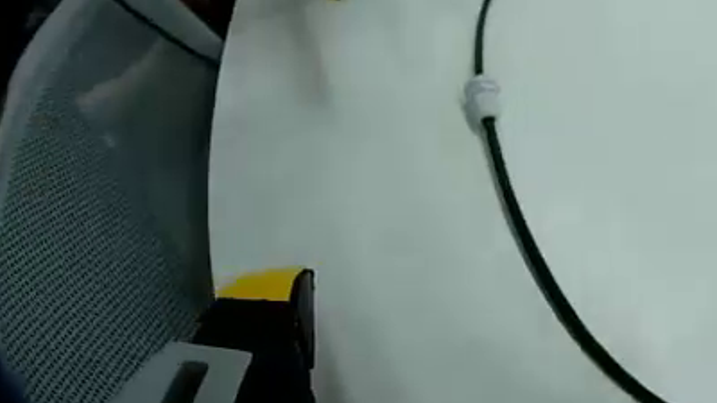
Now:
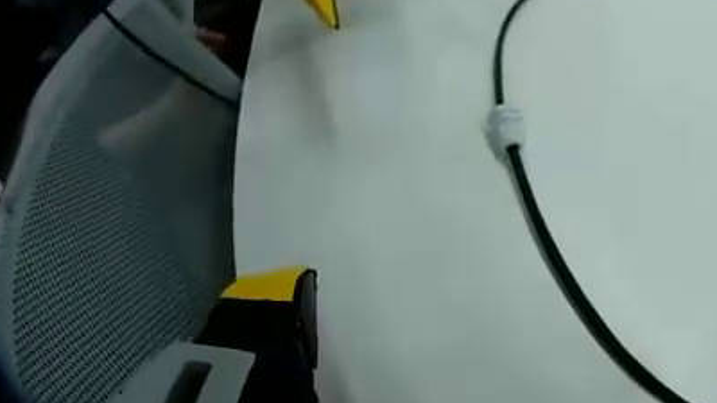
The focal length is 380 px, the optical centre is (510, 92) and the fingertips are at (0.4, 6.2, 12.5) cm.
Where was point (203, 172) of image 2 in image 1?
[181, 136]
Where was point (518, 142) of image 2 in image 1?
[494, 114]
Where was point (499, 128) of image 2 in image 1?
[476, 98]
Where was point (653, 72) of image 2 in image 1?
[642, 48]
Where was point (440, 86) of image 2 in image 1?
[423, 54]
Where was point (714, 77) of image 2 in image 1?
[705, 59]
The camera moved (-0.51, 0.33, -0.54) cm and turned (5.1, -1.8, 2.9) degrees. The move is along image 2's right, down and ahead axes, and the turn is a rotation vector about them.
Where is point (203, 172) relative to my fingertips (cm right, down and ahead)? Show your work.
Match in image 1: (181, 136)
Lens distortion: too large to triangulate
Depth by eye ≈ 21.9 cm
Right of the camera ≈ -23.9 cm
Down from the camera ≈ 6.3 cm
Offset = (right, down, depth) − fingertips = (-23.9, 6.3, 21.9) − (0.4, 6.2, 12.5) = (-24.3, 0.1, 9.4) cm
Between the fingers? no
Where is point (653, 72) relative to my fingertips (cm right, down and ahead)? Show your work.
Match in image 1: (642, 48)
Lens distortion: small
Without the rotation = (642, 48) rotated by (-5.1, 1.8, -2.9) degrees = (653, 75)
Parallax in y = 75 − 72 = 3 px, too small to triangulate
Depth by eye ≈ 29.8 cm
Right of the camera ≈ 11.8 cm
Down from the camera ≈ -1.6 cm
Offset = (right, down, depth) − fingertips = (11.8, -1.6, 29.8) − (0.4, 6.2, 12.5) = (11.4, -7.8, 17.3) cm
Between the fingers? no
